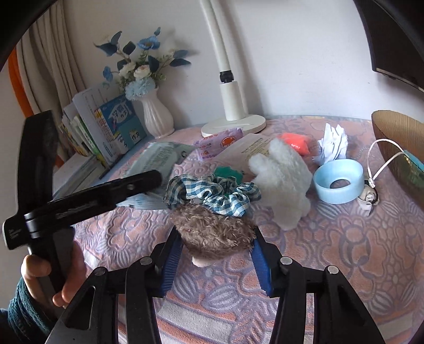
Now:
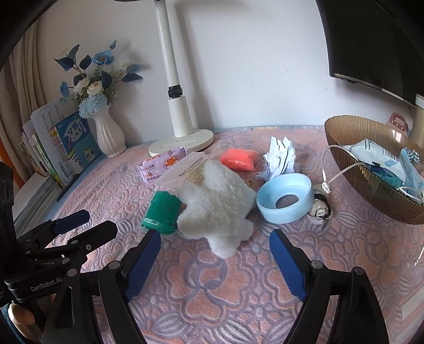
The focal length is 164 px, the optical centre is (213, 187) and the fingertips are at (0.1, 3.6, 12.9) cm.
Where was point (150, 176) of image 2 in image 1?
[206, 155]
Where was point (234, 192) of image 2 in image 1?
[298, 168]
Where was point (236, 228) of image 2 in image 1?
[300, 200]
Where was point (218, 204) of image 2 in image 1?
[288, 175]
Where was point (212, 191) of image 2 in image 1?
[281, 164]
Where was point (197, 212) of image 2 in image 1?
[270, 179]
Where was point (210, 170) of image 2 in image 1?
[276, 146]
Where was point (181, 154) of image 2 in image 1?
[238, 135]
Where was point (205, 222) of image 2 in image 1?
[277, 190]
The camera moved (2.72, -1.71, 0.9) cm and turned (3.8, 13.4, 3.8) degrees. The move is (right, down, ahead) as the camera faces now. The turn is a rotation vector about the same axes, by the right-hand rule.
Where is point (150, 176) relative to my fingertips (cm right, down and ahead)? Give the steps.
Same point in image 1: (206, 155)
Lens distortion: too large to triangulate
Depth ≈ 27.0 cm
Right of the camera ≈ -11.1 cm
Down from the camera ≈ -1.9 cm
Offset = (right, down, depth) - fingertips = (-11.1, -1.9, 27.0) - (0.1, 3.6, 12.9) = (-11.2, -5.5, 14.1) cm
If I closed now, would that point be between the fingertips? no
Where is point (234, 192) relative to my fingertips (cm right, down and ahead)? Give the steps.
Same point in image 1: (298, 168)
Lens distortion: too large to triangulate
Depth ≈ 15.9 cm
Right of the camera = (x - centre x) * depth / focal length = (234 - 213) * 15.9 / 164 = 2.0 cm
Down from the camera = (y - centre y) * depth / focal length = (192 - 187) * 15.9 / 164 = 0.5 cm
Offset = (right, down, depth) - fingertips = (2.0, 0.5, 15.9) - (0.1, 3.6, 12.9) = (1.9, -3.1, 3.0) cm
If I closed now, would that point be between the fingertips? no
